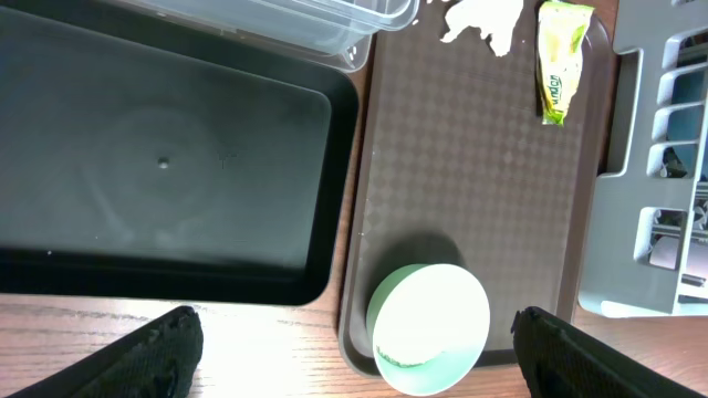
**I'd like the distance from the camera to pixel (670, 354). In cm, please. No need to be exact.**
Pixel (670, 354) is at a depth of 53 centimetres.

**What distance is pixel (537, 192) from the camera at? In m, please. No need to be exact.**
The camera sees pixel (537, 192) at a depth of 0.41 metres.

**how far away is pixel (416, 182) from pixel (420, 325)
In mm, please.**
Pixel (420, 325) and pixel (416, 182) sit about 139 millimetres from each other.

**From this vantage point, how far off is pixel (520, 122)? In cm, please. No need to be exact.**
In camera coordinates, pixel (520, 122) has a depth of 39 centimetres.

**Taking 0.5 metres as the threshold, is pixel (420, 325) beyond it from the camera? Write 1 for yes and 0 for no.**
0

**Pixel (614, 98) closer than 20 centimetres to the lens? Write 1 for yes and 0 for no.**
0

